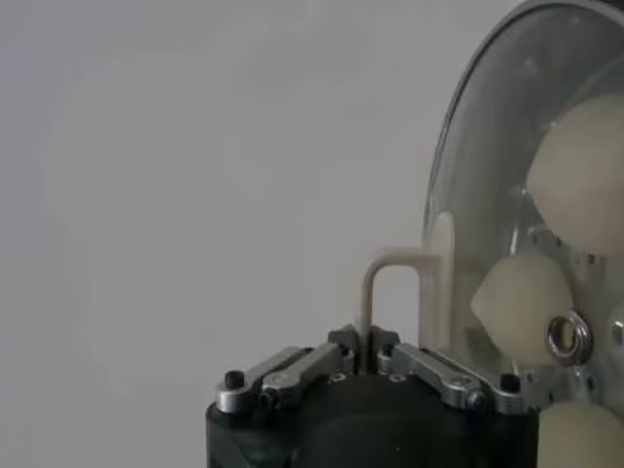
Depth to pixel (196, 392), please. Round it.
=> about 0.58 meters
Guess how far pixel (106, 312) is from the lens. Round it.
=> about 0.57 meters
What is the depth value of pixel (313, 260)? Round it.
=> about 0.57 meters
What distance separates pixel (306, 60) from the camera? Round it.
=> about 0.56 meters
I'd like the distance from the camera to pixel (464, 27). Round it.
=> about 0.57 meters
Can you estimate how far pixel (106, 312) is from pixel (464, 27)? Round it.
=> about 0.62 meters
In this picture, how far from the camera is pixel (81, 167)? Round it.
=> about 0.57 meters
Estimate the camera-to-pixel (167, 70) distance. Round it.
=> about 0.56 meters
